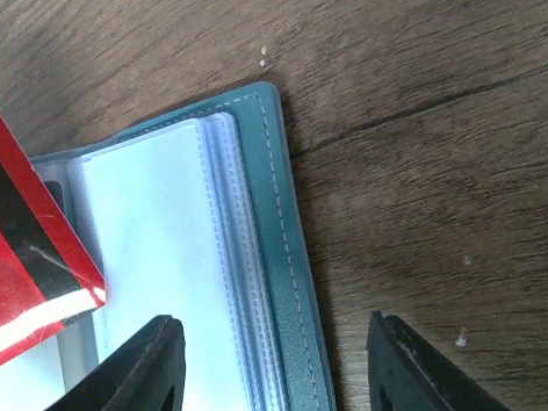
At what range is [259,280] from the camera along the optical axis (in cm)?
11.5

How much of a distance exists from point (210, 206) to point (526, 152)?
73mm

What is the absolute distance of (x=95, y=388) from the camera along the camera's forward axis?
0.212 ft

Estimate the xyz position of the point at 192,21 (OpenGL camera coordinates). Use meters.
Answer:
(-0.024, 0.055, -0.131)

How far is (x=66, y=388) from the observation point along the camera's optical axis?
14.8cm

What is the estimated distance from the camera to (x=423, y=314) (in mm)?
105

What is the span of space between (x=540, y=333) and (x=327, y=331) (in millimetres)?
47

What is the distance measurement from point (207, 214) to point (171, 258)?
1.7 centimetres

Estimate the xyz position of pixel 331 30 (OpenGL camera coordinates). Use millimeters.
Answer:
(14, 43, -110)

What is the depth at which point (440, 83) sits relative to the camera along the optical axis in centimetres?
9.9

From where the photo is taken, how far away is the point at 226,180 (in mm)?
115

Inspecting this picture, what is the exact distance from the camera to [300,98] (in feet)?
0.380

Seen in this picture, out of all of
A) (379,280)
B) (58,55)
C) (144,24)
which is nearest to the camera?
(379,280)

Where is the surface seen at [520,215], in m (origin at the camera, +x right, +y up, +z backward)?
(0.051, -0.002, -0.094)

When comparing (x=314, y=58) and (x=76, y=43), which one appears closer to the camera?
(x=314, y=58)

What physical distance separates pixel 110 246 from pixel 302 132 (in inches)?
2.61

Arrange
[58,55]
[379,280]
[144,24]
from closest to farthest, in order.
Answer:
[379,280]
[144,24]
[58,55]

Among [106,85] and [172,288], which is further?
[106,85]

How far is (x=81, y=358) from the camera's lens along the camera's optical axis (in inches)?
5.81

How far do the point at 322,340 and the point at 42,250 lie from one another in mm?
86

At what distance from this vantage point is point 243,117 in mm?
115

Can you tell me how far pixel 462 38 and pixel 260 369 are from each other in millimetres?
91

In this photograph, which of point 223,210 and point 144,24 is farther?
point 144,24
